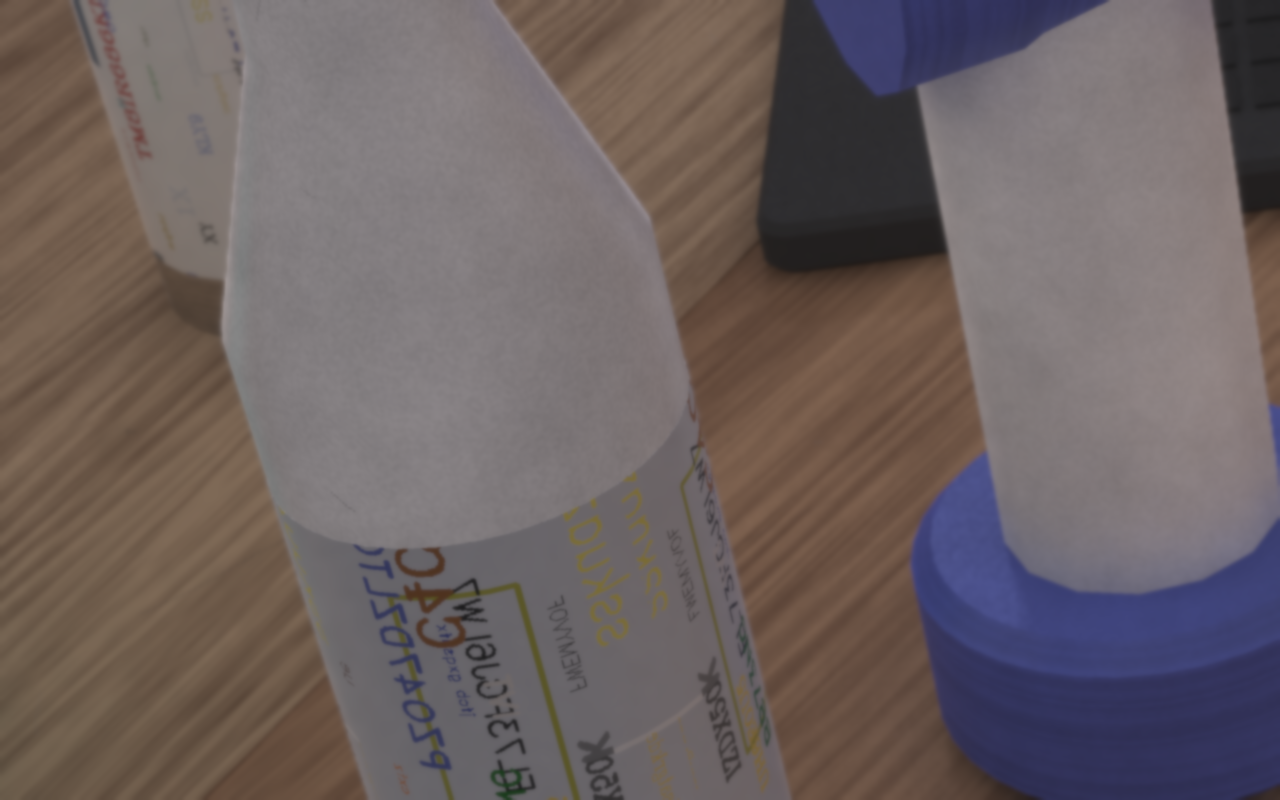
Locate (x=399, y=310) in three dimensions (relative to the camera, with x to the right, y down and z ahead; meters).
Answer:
(-0.031, -0.011, 0.461)

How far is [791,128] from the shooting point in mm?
773

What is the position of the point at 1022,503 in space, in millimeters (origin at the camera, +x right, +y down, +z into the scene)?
(60, 16, 572)

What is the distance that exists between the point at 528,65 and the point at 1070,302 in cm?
11.1

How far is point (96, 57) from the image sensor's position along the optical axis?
749 mm

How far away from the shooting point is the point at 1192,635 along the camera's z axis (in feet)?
1.832

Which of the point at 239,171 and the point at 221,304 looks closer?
the point at 239,171

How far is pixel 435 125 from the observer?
457 millimetres

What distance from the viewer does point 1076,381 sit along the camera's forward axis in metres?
0.550

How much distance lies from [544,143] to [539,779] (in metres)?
0.090

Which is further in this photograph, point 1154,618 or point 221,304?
point 221,304

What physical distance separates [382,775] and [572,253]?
87 millimetres

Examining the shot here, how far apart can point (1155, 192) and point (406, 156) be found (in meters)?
0.131

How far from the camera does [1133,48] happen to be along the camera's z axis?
1.710 feet

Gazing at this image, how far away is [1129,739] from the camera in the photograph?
566 millimetres

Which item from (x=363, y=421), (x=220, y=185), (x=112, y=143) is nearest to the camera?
(x=363, y=421)

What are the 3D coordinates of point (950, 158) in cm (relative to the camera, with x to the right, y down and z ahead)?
(4.6, -3.6, 54.1)

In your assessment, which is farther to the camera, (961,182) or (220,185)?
(220,185)

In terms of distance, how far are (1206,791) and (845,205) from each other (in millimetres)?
204

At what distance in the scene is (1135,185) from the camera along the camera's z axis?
532 mm

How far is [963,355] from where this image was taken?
2.314 feet

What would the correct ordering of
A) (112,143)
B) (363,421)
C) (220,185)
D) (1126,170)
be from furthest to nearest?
(112,143) > (220,185) > (1126,170) > (363,421)

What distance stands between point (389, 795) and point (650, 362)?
7.7 cm
